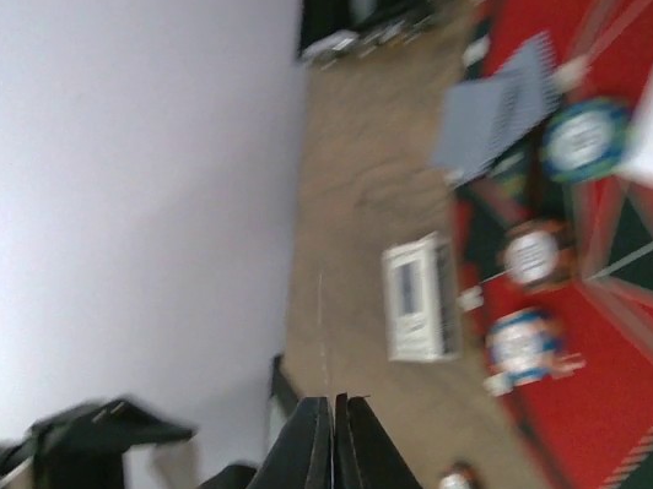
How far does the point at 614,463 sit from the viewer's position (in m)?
0.231

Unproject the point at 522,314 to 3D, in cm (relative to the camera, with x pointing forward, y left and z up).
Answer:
(27.4, -11.2, -4.0)

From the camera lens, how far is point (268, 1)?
27.09 inches

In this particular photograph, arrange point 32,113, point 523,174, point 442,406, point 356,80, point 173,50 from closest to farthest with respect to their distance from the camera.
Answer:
point 523,174
point 442,406
point 356,80
point 32,113
point 173,50

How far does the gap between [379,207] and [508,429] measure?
0.766 ft

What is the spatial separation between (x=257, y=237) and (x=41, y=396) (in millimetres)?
392

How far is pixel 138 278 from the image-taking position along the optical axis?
703 millimetres

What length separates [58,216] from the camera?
0.647 meters

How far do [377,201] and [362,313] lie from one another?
0.116m

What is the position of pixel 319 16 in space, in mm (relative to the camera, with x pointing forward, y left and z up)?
(564, 8, 269)

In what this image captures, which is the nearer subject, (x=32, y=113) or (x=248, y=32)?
(x=32, y=113)

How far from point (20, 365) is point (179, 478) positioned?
0.520 metres

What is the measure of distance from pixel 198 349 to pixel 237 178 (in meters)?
0.280

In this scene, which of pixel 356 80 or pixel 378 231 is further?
pixel 356 80

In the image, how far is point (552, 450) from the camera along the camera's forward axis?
264 mm

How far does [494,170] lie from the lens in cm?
30.6

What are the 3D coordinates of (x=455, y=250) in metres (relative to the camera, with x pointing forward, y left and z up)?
(0.350, -0.094, -0.004)

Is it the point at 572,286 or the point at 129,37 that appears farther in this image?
the point at 129,37

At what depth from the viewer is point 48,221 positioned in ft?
2.110

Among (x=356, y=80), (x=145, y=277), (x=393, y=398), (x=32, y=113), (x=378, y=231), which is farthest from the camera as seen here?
(x=145, y=277)

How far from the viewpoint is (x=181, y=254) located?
719 mm

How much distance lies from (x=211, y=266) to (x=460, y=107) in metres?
0.500

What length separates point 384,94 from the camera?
46.2cm
